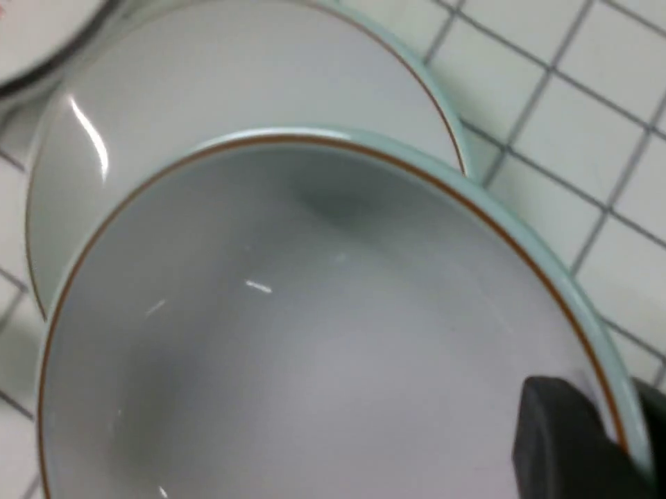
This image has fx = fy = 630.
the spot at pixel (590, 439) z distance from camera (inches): 3.5
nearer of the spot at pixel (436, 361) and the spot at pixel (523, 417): spot at pixel (523, 417)
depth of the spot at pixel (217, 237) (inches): 7.0
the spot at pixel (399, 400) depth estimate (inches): 7.0
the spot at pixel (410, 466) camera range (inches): 7.0
